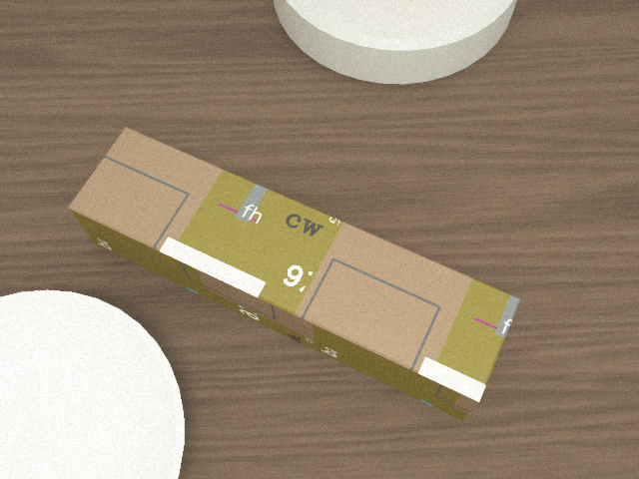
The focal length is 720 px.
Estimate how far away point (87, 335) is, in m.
0.313
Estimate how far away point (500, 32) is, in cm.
38.4
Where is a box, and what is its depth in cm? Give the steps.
Position in the image: (298, 271)
Endpoints: (86, 182), (495, 361)
Size in the image = √((495 - 86)² + (361 - 182)²) = 446 px
Actual size ≈ 19.0 cm
Depth = focal length · actual size / size in the image = 720 · 19.0 / 446 = 30.7 cm
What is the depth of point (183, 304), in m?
0.334
